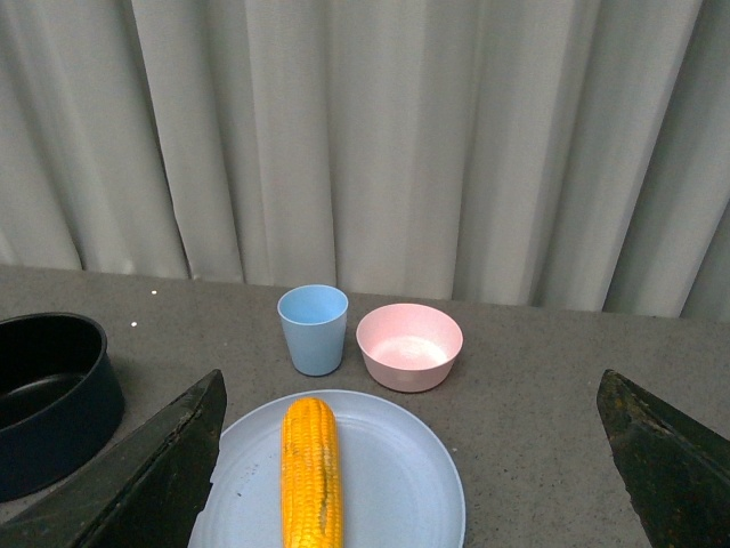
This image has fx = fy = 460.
Depth of the corn seen at (310, 470) from the viewer?
(1) 35 centimetres
(2) 22 centimetres
Answer:
(1)
What's the range from the camera to pixel (123, 469)?
(1) 4 centimetres
(2) 7 centimetres
(3) 2 centimetres
Answer:
(2)
Guess how far pixel (24, 325) is from the lens.
(1) 47 centimetres
(2) 12 centimetres
(3) 30 centimetres
(4) 19 centimetres
Answer:
(1)
How far away from the viewer does pixel (91, 514) sit?
(1) 10 centimetres
(2) 6 centimetres
(3) 15 centimetres
(4) 4 centimetres
Answer:
(2)
Depth to pixel (622, 22), please.
(1) 103 centimetres
(2) 23 centimetres
(3) 11 centimetres
(4) 49 centimetres
Answer:
(4)
Not the pixel distance, the real one: how far is the corn seen at (310, 470) from pixel (123, 469)?
(1) 31 centimetres
(2) 45 centimetres
(3) 14 centimetres
(4) 21 centimetres
Answer:
(1)
